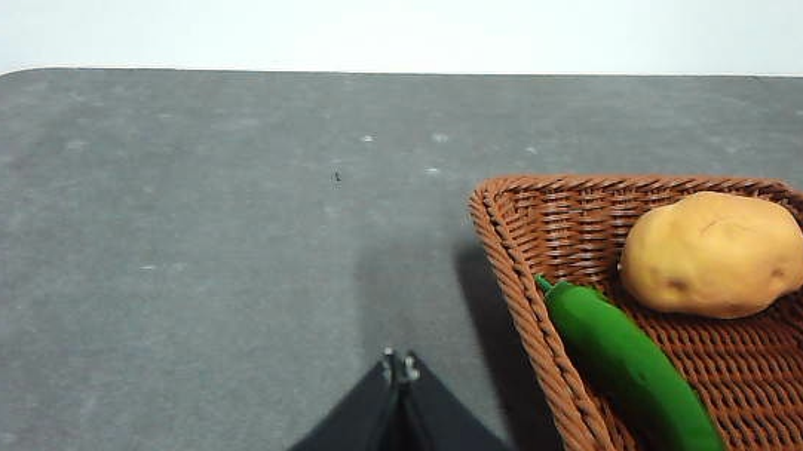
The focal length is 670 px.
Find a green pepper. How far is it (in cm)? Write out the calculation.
Location: (641, 386)
Opposite edges: (610, 404), (671, 363)
Size in pixels = √((671 − 610)² + (404 − 363)²) = 73 px
Actual size ≈ 3.2 cm
Distance = focal length × actual size ÷ size in pixels = 670 × 3.2 ÷ 73 = 29.4 cm
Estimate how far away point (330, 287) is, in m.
0.389
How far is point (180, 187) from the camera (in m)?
0.489
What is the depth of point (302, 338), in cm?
34.7
